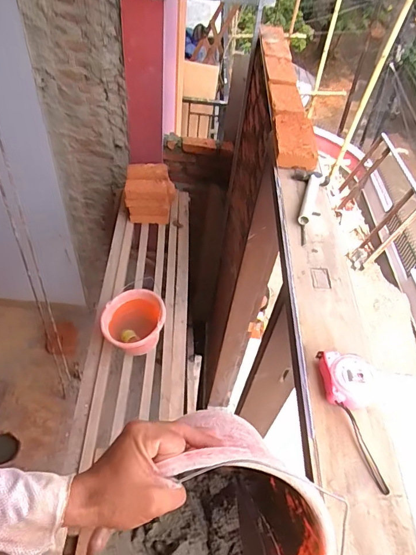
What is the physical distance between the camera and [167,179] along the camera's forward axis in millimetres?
2122

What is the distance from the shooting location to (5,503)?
1.083 ft

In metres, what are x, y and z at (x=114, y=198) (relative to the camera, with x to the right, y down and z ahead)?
(-0.634, -0.536, 2.733)

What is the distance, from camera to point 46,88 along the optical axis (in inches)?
88.36

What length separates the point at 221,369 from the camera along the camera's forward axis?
2.324 meters

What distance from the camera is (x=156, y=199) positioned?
2054 mm

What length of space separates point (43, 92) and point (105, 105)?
0.371 metres

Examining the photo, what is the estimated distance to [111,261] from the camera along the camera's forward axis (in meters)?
2.344

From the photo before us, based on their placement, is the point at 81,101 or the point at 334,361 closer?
the point at 334,361

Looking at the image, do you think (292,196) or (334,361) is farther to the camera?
(292,196)

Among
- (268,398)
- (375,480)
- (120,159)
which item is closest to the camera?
(375,480)

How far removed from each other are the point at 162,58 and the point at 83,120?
56.6 centimetres

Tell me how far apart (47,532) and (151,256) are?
2315mm

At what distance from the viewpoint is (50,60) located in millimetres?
2052

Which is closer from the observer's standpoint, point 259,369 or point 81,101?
point 259,369

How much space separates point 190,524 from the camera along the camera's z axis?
49.2cm

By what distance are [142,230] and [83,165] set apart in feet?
2.652

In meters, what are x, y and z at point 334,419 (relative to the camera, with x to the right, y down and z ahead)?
(0.197, 0.222, 0.629)

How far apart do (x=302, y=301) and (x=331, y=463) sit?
29.2 centimetres

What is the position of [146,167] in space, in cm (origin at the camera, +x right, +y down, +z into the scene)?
(-32.2, -57.3, 210.3)

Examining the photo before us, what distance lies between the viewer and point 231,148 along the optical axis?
2.319 meters

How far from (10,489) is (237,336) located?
1750mm

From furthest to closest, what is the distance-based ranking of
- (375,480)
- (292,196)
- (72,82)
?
(72,82)
(292,196)
(375,480)
